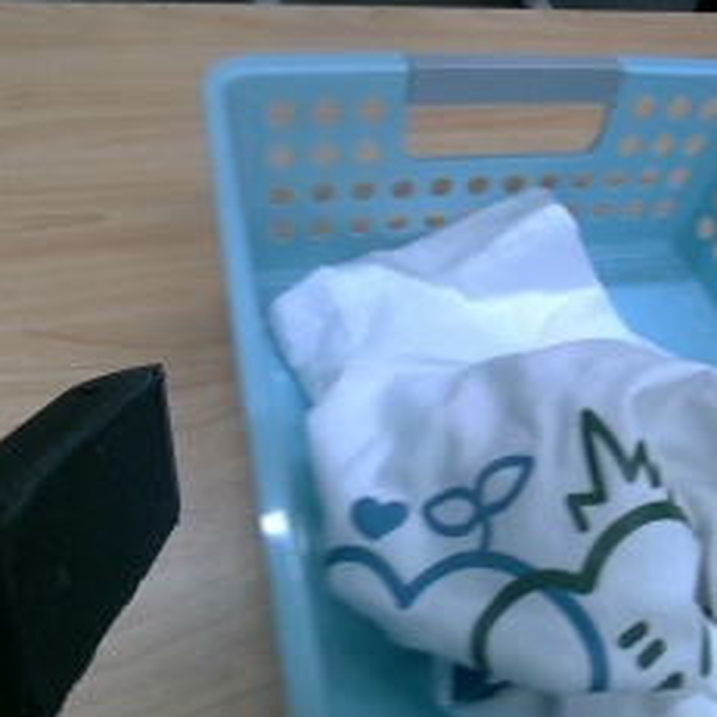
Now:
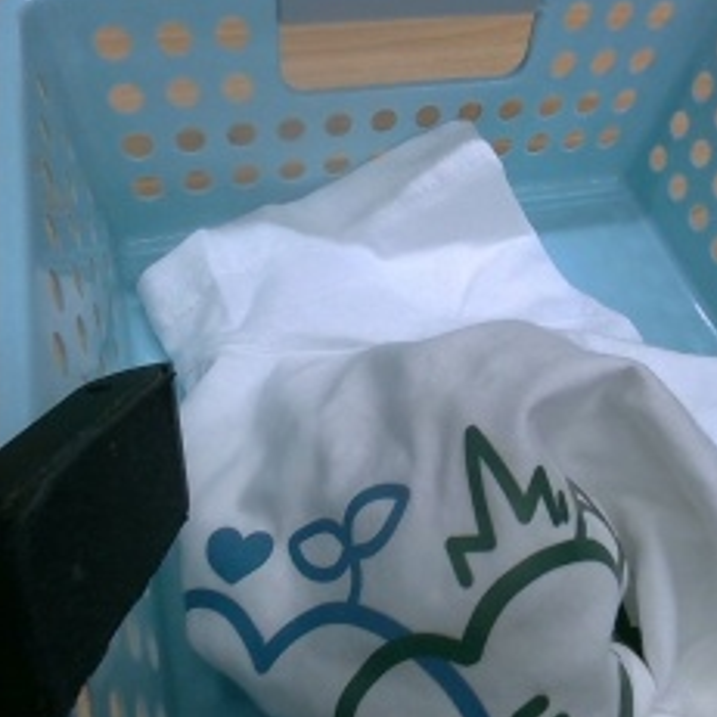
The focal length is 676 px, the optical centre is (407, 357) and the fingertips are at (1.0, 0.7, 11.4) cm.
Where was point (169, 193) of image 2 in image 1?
[296, 238]
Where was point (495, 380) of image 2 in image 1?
[602, 376]
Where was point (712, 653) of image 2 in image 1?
out of view
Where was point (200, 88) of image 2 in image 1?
[337, 152]
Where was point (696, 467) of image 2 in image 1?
out of view
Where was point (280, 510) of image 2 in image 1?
[414, 483]
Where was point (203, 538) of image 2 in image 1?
[346, 506]
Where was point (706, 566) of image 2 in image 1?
out of view
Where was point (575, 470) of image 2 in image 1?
[660, 456]
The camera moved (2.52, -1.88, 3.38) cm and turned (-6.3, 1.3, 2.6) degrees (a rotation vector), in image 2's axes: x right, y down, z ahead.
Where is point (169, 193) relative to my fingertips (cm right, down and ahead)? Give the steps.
Match in image 1: (296, 238)
Lens distortion: small
With the camera's turn undone = (296, 238) rotated by (6.3, -1.3, -2.6) degrees = (270, 165)
Disparity in x = 270 - 169 = 101 px
Pixels from centre = 270 - 407 = -137 px
Depth = (focal length * move right - pixels from centre * move ahead) / disparity = (676 * 2.52 - (-137) * 3.38) / 101 = (1703.52 - (-463.06)) / 101 = 2166.58 / 101 = 21.5 cm
Right of the camera = (x - centre x) * depth / focal length = (169 - 407) * 21.5 / 676 = -7.6 cm
Down from the camera = (y - centre y) * depth / focal length = (193 - 357) * 21.5 / 676 = -5.2 cm
Offset = (right, down, depth) - fingertips = (-7.6, -5.2, 21.5) - (1.0, 0.7, 11.4) = (-8.6, -5.9, 10.1) cm
If I closed now, would that point be between the fingertips? no
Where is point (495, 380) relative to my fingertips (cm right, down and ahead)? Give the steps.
Match in image 1: (602, 376)
Lens distortion: small
With the camera's turn undone = (602, 376) rotated by (6.3, -1.3, -2.6) degrees = (585, 293)
Disparity in x = 585 - 495 = 90 px
Pixels from centre = 585 - 407 = 178 px
Depth = (focal length * move right - pixels from centre * move ahead) / disparity = (676 * 2.52 - 178 * 3.38) / 90 = (1703.52 - 601.64) / 90 = 1101.88 / 90 = 12.2 cm
Right of the camera = (x - centre x) * depth / focal length = (495 - 407) * 12.2 / 676 = 1.6 cm
Down from the camera = (y - centre y) * depth / focal length = (380 - 357) * 12.2 / 676 = 0.4 cm
Offset = (right, down, depth) - fingertips = (1.6, 0.4, 12.2) - (1.0, 0.7, 11.4) = (0.6, -0.3, 0.8) cm
If I closed now, would that point be between the fingertips? maybe
